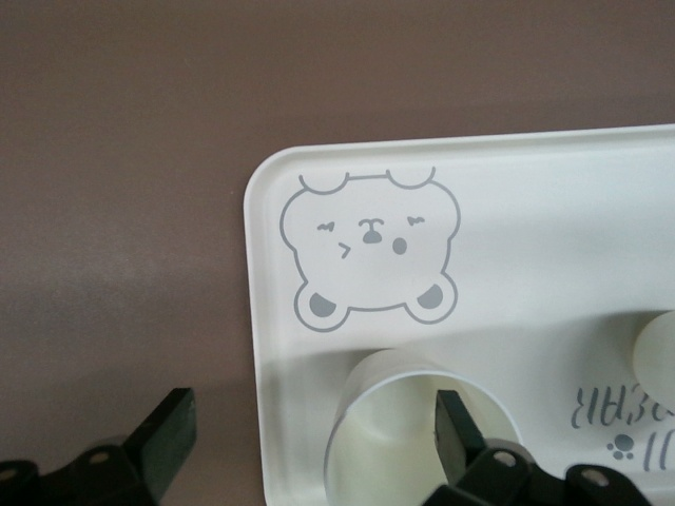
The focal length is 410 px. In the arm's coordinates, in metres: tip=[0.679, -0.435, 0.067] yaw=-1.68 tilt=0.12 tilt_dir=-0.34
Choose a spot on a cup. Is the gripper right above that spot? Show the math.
Cup: at (381, 463)
Where the gripper would land: (319, 370)
Gap right in the image ≈ 0.032 m
Gap up in the image ≈ -0.048 m
Image right, in the arm's axes = (cos(yaw), sin(yaw)) = (cos(-1.68), sin(-1.68)) = (-0.109, -0.994)
Image up, in the arm's axes = (-sin(yaw), cos(yaw)) = (0.994, -0.109)
Move = gap right · image right + gap up · image up = 0.032 · (-0.109, -0.994) + (-0.048) · (0.994, -0.109) = (-0.051, -0.027) m
Target = tip + move = (0.679, -0.435) + (-0.051, -0.027) = (0.628, -0.462) m
Length of the move = √((-0.051)² + (-0.027)²) = 0.058 m
Lined up (within 0.02 m)? 0.058 ≥ 0.02, so no
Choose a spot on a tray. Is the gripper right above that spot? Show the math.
Tray: at (507, 257)
Where the gripper would land: (319, 370)
Gap right in the image ≈ 0.111 m
Gap up in the image ≈ 0.062 m
Image right, in the arm's axes = (cos(yaw), sin(yaw)) = (cos(-1.68), sin(-1.68)) = (-0.109, -0.994)
Image up, in the arm's axes = (-sin(yaw), cos(yaw)) = (0.994, -0.109)
Move = gap right · image right + gap up · image up = 0.111 · (-0.109, -0.994) + 0.062 · (0.994, -0.109) = (0.050, -0.117) m
Target = tip + move = (0.679, -0.435) + (0.050, -0.117) = (0.729, -0.552) m
Length of the move = √(0.050² + (-0.117)²) = 0.127 m
Lined up (within 0.02 m)? 0.127 ≥ 0.02, so no
